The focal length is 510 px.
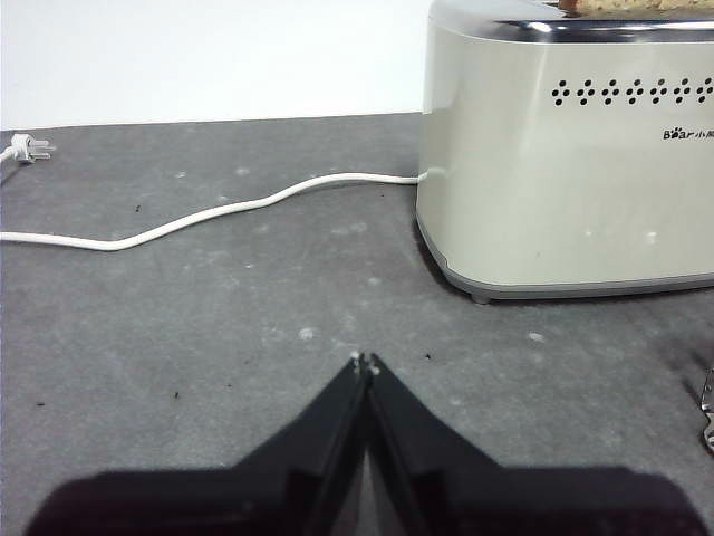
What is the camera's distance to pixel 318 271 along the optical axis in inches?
15.07

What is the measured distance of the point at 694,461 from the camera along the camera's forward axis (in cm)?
24.6

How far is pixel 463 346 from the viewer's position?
12.34 inches

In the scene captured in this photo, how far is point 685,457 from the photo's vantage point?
0.249 meters

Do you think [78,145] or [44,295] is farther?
[78,145]

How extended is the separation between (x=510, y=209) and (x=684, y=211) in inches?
4.25

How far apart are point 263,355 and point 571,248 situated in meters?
0.201

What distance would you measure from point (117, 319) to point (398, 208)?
0.836 ft

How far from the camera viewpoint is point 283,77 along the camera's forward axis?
682mm

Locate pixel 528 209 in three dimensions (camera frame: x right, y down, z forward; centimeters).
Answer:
(9.6, -3.5, 30.0)

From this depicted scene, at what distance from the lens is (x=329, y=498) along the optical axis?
0.081 meters

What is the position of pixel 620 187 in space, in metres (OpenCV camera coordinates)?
(0.148, -0.047, 0.295)

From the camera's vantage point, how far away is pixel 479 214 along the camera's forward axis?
1.020ft

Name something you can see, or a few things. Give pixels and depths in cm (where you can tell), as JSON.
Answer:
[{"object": "loose plug", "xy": [28, 149], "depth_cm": 55.7}, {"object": "white power cord", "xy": [202, 218]}]

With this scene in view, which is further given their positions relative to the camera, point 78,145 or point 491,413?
point 78,145

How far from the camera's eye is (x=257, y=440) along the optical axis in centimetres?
25.6

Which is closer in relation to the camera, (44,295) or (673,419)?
(673,419)

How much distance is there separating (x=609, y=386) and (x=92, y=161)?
555mm
